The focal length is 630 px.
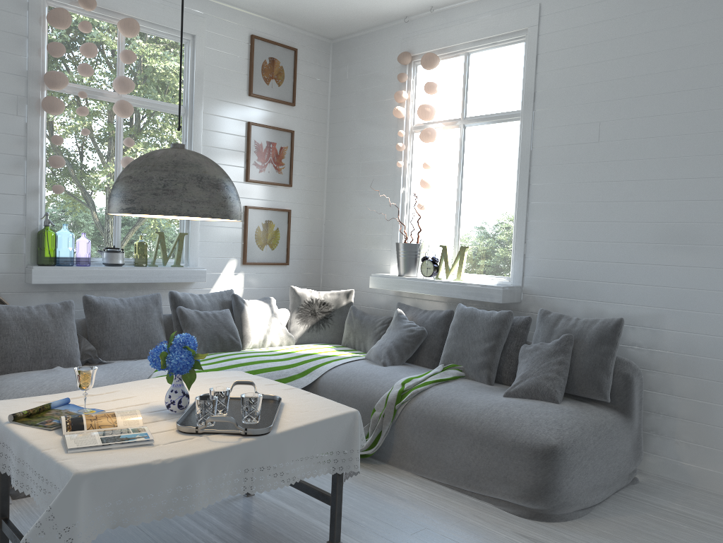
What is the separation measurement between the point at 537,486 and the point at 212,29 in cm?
477

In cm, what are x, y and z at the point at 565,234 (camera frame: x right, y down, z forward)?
(159, -38, 487)

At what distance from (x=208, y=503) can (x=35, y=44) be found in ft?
13.2

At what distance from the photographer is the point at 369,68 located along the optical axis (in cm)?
637

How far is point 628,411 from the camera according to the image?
162 inches

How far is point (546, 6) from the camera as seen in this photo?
497 centimetres

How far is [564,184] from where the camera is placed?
487cm

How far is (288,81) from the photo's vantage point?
6.39m

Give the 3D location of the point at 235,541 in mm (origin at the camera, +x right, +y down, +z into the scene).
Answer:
(-629, 1291, 3124)

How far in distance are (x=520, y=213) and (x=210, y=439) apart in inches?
137

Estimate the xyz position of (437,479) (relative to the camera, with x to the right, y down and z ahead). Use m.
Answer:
(0.49, 1.26, 4.01)

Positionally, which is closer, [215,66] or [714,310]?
[714,310]

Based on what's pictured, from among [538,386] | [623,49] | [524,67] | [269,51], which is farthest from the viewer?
[269,51]

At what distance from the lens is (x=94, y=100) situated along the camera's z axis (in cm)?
515

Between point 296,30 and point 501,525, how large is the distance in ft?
16.8

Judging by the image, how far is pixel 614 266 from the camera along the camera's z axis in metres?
4.60

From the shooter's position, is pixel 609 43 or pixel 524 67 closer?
pixel 609 43

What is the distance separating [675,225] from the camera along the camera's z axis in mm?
4294

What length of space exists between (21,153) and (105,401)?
2.72 m

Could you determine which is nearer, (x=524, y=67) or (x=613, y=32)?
(x=613, y=32)

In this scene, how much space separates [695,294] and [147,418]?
140 inches

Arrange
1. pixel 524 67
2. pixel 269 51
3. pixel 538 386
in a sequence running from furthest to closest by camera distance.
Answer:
pixel 269 51, pixel 524 67, pixel 538 386

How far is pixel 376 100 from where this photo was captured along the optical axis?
248 inches
